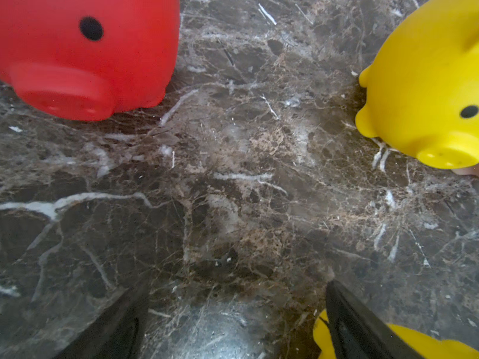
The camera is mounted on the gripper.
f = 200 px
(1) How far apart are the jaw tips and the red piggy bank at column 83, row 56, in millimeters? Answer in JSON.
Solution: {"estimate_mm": 116}
